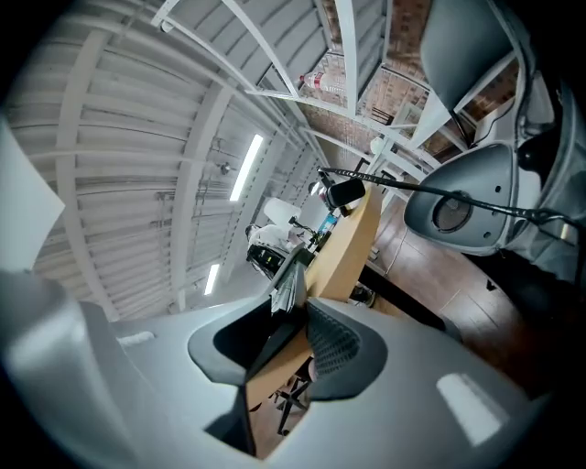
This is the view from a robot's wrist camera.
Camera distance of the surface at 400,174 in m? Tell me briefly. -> I'd estimate 2.30 m.
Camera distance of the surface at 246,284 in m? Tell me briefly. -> I'd estimate 5.21 m.
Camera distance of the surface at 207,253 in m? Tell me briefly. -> I'd estimate 3.56 m.
